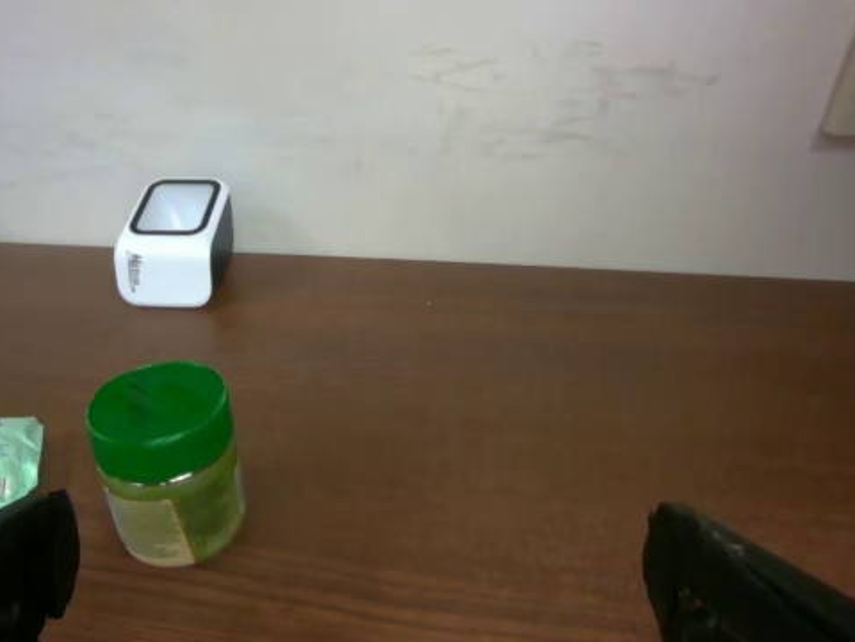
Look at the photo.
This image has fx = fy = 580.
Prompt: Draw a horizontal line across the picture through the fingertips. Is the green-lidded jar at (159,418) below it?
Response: no

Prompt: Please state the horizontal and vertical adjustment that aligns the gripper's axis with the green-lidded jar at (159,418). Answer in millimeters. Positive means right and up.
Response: -85, -77

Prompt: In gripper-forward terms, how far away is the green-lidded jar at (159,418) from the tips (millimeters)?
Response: 145

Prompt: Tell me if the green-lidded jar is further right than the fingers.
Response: no

